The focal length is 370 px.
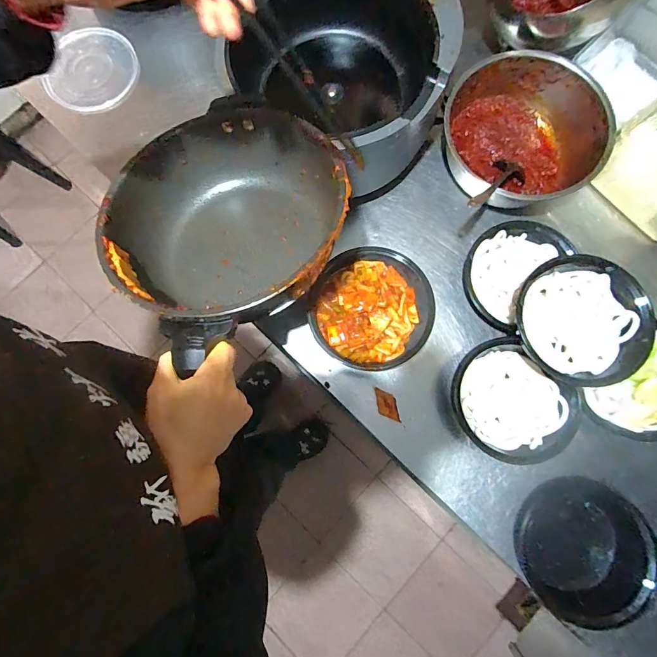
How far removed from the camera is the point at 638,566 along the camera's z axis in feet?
1.664

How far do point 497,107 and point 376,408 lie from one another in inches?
21.86

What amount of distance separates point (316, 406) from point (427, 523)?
1.937ft

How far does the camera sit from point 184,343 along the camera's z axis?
0.333 meters

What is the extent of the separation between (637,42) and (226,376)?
0.895 m

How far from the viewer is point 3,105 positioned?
151.1 centimetres

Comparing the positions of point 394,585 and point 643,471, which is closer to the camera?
point 643,471

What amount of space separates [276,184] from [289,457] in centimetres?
102.1

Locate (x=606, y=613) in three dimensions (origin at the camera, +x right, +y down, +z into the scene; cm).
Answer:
(35.7, 36.7, 48.1)

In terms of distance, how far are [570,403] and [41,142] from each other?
7.039 ft

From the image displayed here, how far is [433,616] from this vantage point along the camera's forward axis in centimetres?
132.1

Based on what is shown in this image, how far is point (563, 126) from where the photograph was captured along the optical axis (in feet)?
2.044

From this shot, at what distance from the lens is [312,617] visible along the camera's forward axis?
1.349m

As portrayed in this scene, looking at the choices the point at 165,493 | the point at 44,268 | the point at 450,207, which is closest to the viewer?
the point at 165,493

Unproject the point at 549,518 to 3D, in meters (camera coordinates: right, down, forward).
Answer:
(0.324, 0.279, 0.548)

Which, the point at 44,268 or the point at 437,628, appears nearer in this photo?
the point at 437,628

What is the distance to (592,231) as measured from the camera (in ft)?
2.113

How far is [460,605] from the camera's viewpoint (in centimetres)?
130.9

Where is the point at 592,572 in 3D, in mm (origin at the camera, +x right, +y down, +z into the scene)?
(362, 334, 513)

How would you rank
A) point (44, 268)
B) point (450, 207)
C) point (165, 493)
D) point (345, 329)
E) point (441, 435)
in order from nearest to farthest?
point (165, 493) < point (345, 329) < point (441, 435) < point (450, 207) < point (44, 268)

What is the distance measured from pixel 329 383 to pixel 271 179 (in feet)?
1.023

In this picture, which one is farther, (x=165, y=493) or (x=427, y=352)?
(x=427, y=352)

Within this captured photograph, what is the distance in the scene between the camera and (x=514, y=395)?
0.552 meters
